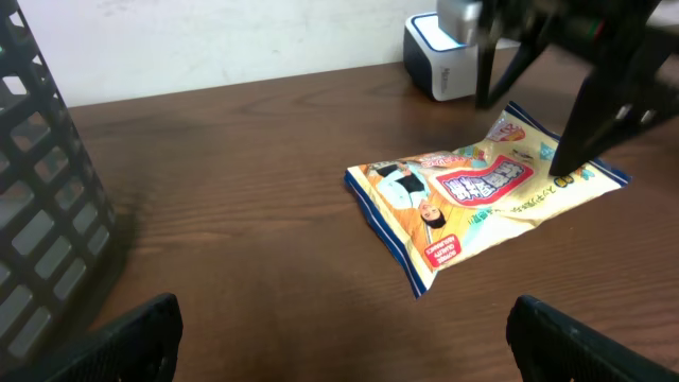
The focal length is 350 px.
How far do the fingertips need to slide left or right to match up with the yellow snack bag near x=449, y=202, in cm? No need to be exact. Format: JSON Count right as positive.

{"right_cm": 9}

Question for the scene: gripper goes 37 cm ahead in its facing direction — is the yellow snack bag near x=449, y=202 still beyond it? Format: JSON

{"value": false}

